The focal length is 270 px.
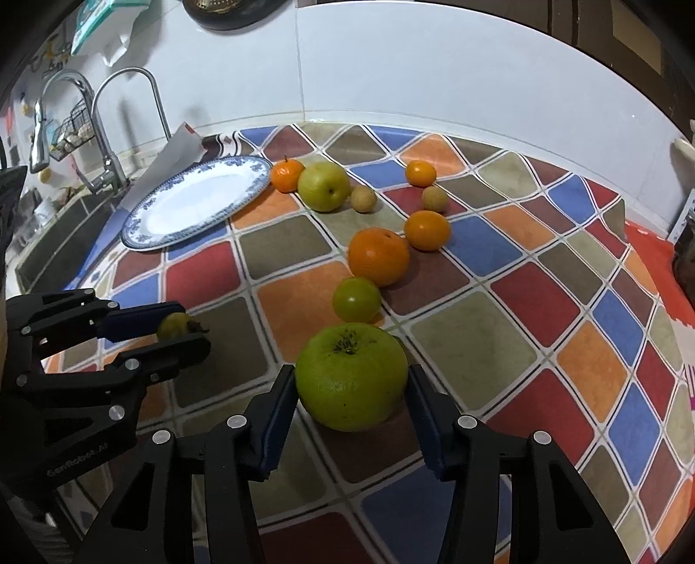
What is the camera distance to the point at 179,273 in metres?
0.203

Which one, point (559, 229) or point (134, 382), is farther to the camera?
point (559, 229)

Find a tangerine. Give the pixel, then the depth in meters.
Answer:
(286, 174), 0.261 meters

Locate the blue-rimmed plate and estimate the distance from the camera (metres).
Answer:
(143, 226), 0.256 metres

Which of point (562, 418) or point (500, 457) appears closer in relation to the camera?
point (500, 457)

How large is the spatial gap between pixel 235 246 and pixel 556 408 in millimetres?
282

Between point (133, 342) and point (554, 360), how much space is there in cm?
31.4

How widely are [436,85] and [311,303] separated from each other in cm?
33.6

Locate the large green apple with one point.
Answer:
(351,376)

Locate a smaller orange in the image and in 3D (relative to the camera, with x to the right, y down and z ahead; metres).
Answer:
(427,229), at (0.058, -0.052, 0.194)

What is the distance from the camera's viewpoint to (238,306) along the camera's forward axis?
0.180m

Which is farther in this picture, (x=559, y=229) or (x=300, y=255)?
(x=559, y=229)

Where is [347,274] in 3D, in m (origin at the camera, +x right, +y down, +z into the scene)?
(-0.003, -0.017, 0.196)

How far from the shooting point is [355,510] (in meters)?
0.100

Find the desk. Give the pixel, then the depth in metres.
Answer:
[478,347], 0.156 metres

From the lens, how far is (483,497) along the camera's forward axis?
0.043 metres

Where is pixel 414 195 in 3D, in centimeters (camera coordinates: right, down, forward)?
(6.8, -11.1, 27.0)

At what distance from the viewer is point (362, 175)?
301 millimetres

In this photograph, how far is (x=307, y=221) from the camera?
0.242 metres

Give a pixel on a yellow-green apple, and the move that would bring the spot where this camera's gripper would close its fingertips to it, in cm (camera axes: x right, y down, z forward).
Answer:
(323, 186), offset (-2.5, -13.5, 9.2)

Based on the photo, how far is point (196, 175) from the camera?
0.331m

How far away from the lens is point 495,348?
154 mm

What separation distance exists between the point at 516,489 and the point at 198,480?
14.9 centimetres
